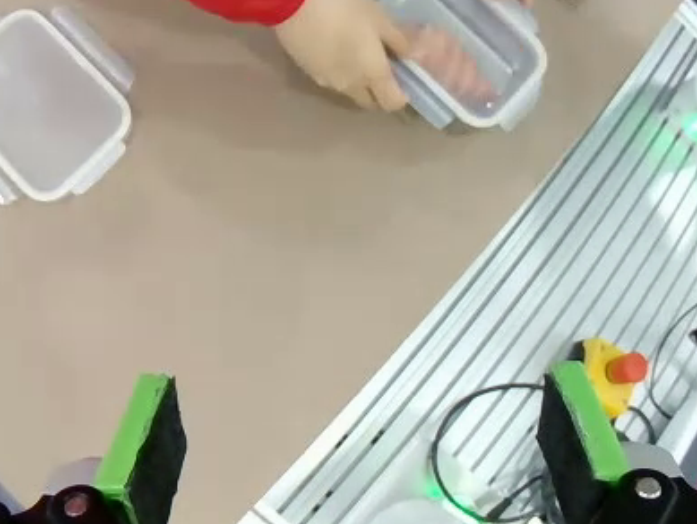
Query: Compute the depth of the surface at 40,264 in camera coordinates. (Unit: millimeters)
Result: 554mm
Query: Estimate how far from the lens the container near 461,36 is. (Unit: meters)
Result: 0.668m
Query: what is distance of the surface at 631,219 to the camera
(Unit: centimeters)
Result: 85.2cm
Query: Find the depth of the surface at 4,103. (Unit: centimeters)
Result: 55.8cm
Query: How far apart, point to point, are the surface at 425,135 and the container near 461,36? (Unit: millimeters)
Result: 125mm
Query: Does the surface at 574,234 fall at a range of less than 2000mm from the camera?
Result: yes
